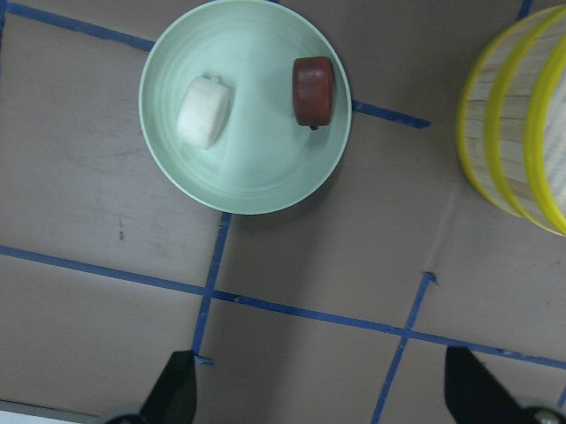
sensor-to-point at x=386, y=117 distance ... 42.8 centimeters
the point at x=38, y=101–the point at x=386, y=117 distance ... 34.3 centimeters
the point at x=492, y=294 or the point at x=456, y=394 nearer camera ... The point at x=456, y=394
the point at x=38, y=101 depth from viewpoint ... 39.6 centimeters
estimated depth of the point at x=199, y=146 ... 39.5 centimeters
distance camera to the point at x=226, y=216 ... 44.8 centimeters
